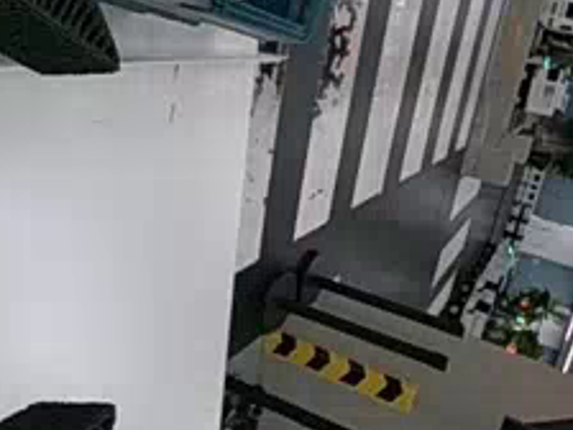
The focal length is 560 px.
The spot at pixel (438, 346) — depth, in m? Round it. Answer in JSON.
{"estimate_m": 3.0}
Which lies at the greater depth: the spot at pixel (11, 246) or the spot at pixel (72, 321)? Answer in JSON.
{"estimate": "spot at pixel (72, 321)"}
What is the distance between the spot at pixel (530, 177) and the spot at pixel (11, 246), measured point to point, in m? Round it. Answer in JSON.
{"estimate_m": 15.5}
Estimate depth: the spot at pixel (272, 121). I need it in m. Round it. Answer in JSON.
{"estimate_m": 2.3}
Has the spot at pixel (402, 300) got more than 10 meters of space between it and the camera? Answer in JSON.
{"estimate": false}
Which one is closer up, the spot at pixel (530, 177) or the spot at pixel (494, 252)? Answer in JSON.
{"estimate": "spot at pixel (494, 252)"}
